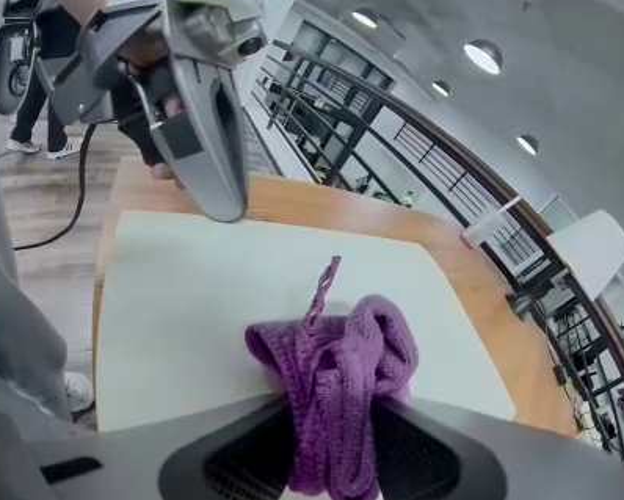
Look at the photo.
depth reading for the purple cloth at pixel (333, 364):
9.5 cm.
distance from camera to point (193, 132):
11.9 cm.
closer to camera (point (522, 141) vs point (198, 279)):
Point (198, 279).
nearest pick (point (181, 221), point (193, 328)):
Point (193, 328).
